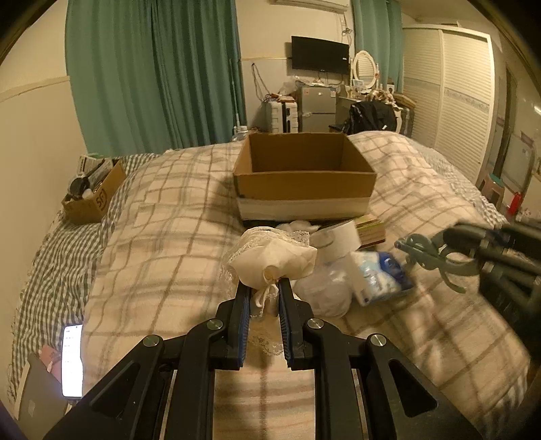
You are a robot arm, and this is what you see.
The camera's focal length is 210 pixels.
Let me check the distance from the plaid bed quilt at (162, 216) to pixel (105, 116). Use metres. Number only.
1.121
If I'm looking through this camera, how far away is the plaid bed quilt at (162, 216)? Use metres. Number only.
0.309
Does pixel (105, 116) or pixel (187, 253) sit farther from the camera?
pixel (105, 116)
